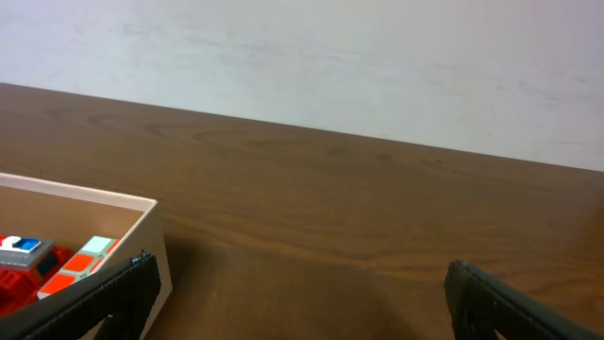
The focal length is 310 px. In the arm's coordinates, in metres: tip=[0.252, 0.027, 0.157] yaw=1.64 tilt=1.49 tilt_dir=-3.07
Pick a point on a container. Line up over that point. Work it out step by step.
Container: at (154, 236)
Going straight down, the gripper lands: below the picture
Error right in the picture ≈ -0.105 m
Error up in the picture ≈ 0.107 m
Picture right, in the arm's axes = (cos(yaw), sin(yaw)) = (cos(1.64), sin(1.64)) = (-0.069, 0.998)
Picture up, in the arm's axes = (-sin(yaw), cos(yaw)) = (-0.998, -0.069)
Move = error right * picture right + error up * picture up = -0.105 * (-0.069, 0.998) + 0.107 * (-0.998, -0.069) = (-0.100, -0.112) m
New position = tip + move = (0.252, 0.027) + (-0.100, -0.112) = (0.152, -0.085) m
Length of the move = sqrt((-0.100)^2 + (-0.112)^2) = 0.150 m
Lined up before moving (within 0.02 m)? 0.150 >= 0.02, so no
